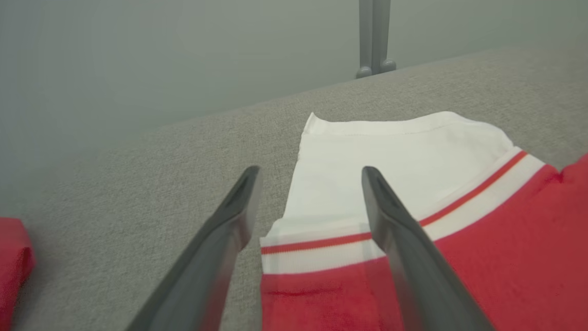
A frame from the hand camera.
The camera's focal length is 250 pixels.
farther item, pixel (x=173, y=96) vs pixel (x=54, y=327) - pixel (x=173, y=96)
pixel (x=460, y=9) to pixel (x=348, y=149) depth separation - 35.3 centimeters
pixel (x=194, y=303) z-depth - 5.9 centimeters
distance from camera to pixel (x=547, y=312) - 9.3 centimeters
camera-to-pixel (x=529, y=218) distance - 11.6 centimeters
